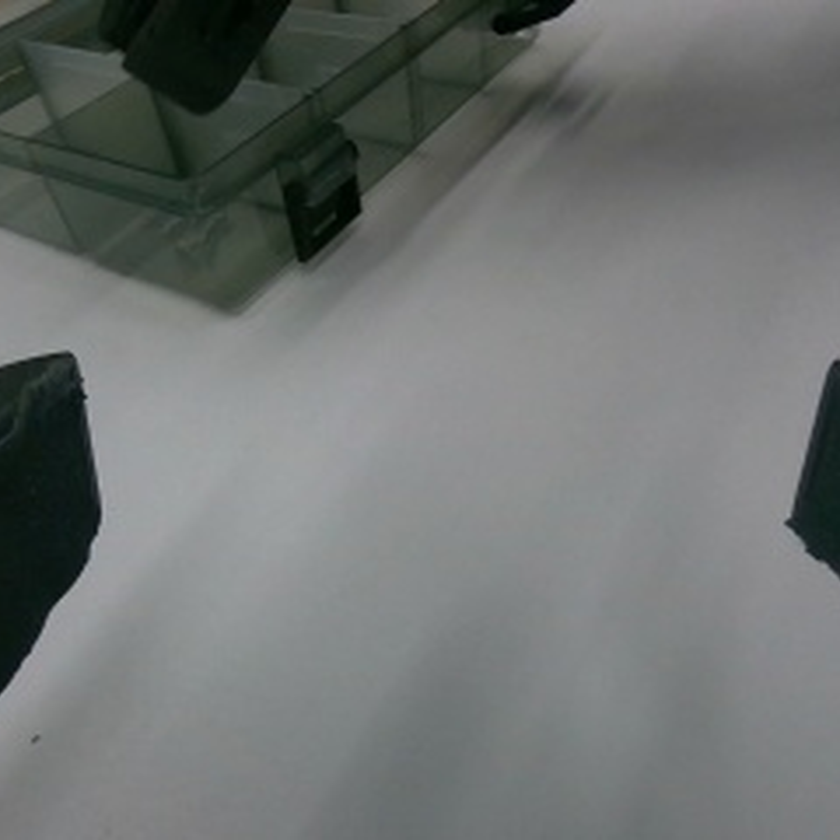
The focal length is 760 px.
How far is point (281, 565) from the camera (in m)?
0.156
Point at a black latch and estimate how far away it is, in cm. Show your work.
Position in the image: (316, 173)
Opposite edges: (320, 138), (320, 250)
Span in pixels = 250 - 138 = 112 px
True span ≈ 3.1 cm
Distance from the camera = focal length · true span / span in pixels = 760 · 3.1 / 112 = 21.0 cm
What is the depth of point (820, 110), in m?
0.254
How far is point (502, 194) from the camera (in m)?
0.239
